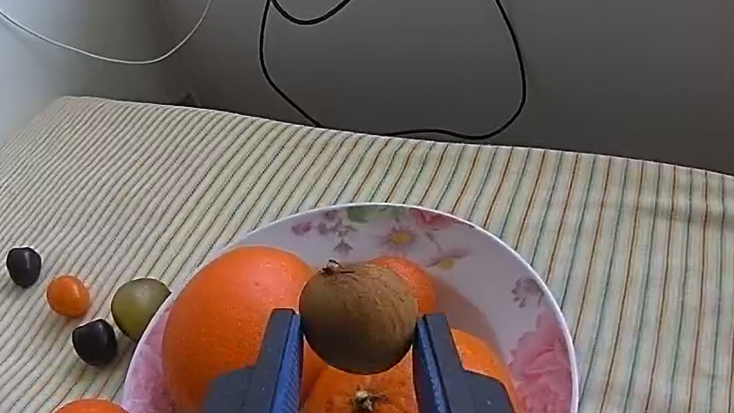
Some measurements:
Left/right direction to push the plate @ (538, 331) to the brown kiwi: left.
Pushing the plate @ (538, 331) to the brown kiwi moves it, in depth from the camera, closer
